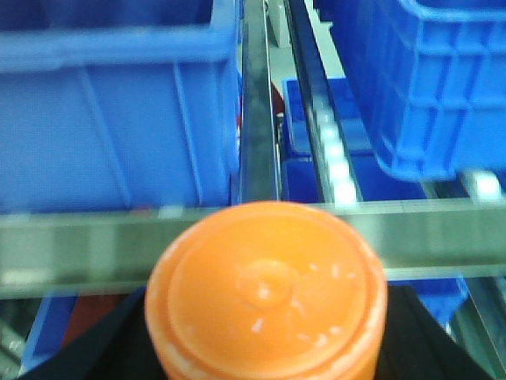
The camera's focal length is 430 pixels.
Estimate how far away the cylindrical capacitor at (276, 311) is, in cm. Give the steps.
True size ≈ 4.8 cm
Edges: (145, 311), (386, 311)
Size in the image = 386 - 145 = 241 px
Depth = focal length × true size / size in the image = 430 × 4.8 / 241 = 8.6 cm
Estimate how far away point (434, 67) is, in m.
0.356
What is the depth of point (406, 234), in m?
0.398
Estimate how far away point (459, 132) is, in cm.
39.9
